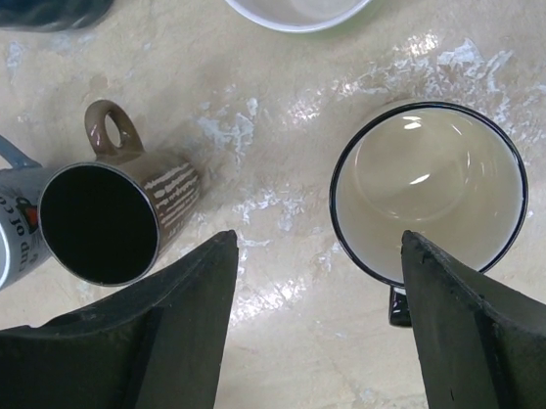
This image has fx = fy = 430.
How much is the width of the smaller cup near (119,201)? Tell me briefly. Just about 6.3 centimeters.
